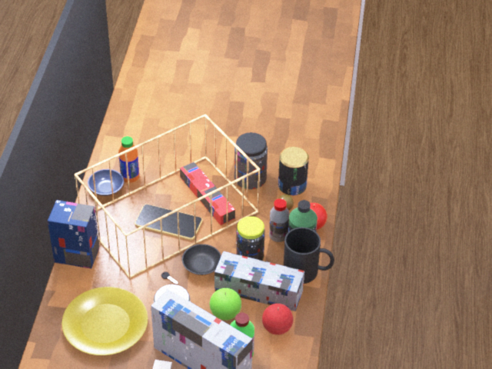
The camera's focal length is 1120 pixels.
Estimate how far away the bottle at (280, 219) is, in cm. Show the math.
True span ≈ 4.7 cm
Opposite edges: (269, 219), (289, 220)
Span in the image = √((289 − 269)² + (220 − 219)²) = 20 px
Distance from the camera = focal length × true span ÷ span in the image = 1120 × 4.7 ÷ 20 = 263.2 cm
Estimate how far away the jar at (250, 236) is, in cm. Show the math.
True span ≈ 9.8 cm
Opposite edges: (249, 257), (251, 216)
Span in the image = √((251 − 249)² + (257 − 216)²) = 41 px
Distance from the camera = focal length × true span ÷ span in the image = 1120 × 9.8 ÷ 41 = 267.7 cm
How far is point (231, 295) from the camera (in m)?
2.569
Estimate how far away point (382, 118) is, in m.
4.343
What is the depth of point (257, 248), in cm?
266.9
